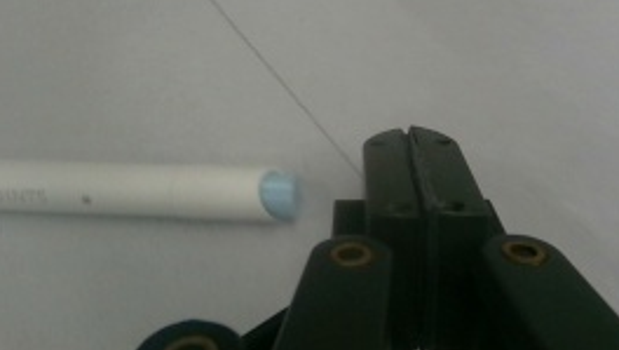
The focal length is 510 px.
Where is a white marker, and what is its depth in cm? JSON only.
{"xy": [76, 191], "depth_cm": 12.2}
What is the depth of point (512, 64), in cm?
14.2
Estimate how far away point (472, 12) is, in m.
0.149
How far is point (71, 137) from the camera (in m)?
0.138
